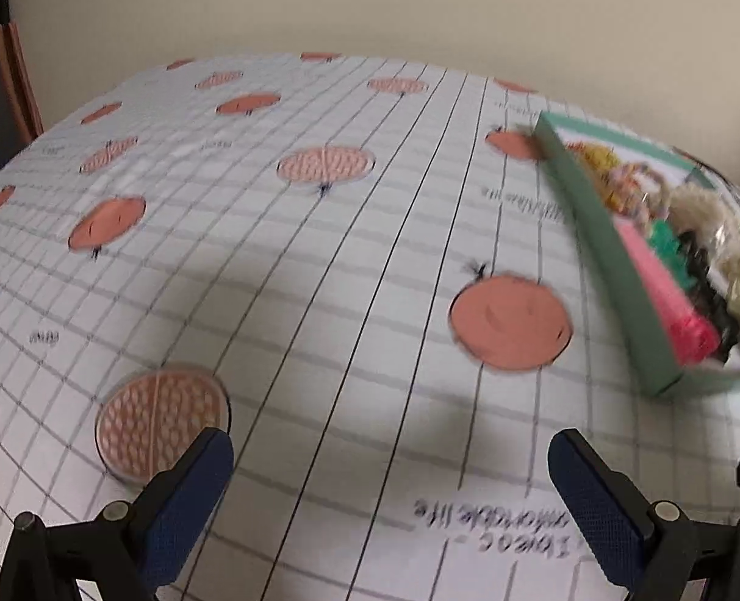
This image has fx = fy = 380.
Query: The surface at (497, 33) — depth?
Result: Approximately 43.1 centimeters.
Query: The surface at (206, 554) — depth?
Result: Approximately 10.3 centimeters.
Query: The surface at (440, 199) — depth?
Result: Approximately 23.7 centimeters.
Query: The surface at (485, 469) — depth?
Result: Approximately 12.9 centimeters.
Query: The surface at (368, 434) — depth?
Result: Approximately 13.8 centimeters.
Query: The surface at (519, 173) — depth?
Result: Approximately 26.9 centimeters.
